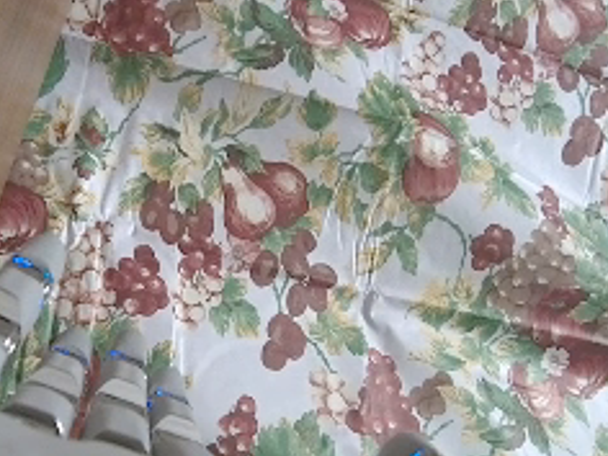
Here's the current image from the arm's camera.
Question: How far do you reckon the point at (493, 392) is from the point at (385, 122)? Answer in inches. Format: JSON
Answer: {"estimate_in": 10.8}

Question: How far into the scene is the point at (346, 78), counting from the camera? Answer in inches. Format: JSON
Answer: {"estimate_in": 23.0}

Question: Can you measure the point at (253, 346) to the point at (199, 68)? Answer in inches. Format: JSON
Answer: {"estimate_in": 9.7}

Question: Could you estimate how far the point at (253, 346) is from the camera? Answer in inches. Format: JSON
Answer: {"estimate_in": 20.4}

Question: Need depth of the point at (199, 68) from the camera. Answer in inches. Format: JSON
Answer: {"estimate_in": 21.6}

